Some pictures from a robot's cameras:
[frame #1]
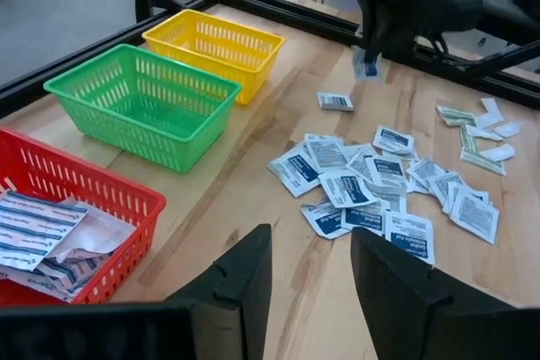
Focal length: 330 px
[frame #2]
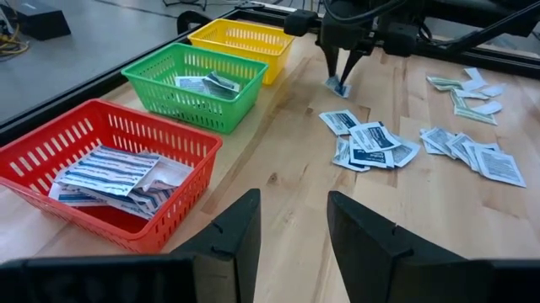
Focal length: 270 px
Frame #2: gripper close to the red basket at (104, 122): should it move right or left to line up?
Left.
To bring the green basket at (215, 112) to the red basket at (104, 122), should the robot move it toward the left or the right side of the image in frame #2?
Left.
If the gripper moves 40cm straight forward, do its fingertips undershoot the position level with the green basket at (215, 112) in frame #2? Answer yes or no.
No.
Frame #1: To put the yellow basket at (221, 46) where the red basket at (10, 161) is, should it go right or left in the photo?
Left.
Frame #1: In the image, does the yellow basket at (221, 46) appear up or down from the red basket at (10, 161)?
Up.
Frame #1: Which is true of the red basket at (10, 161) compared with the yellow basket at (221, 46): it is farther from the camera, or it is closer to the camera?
Closer.
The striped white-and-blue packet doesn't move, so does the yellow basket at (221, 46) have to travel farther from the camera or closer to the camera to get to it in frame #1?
Closer.
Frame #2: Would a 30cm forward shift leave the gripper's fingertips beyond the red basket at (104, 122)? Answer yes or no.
Yes.
